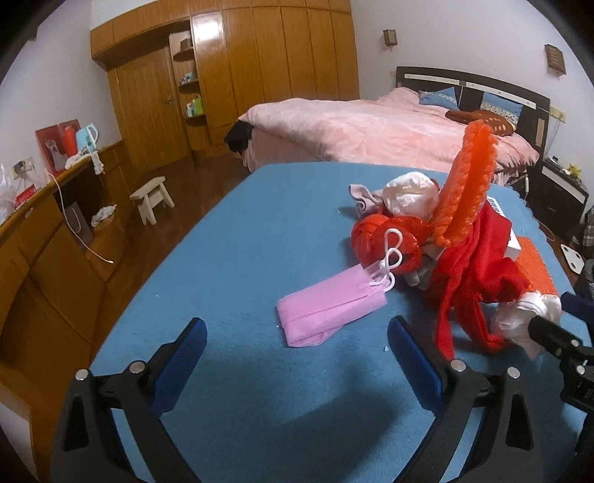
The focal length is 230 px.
**Question:** Is the spot at pixel x=114, y=159 nearer the camera than the spot at pixel x=463, y=273 is? Answer yes or no.
**Answer:** No.

**Question:** For the spot at pixel x=222, y=260 and the spot at pixel x=274, y=70, whose distance to the camera is larger?
**Answer:** spot at pixel x=274, y=70

**Question:** How far is the spot at pixel x=164, y=169 from me, looking through this camera in feet? Round it.
**Answer:** 9

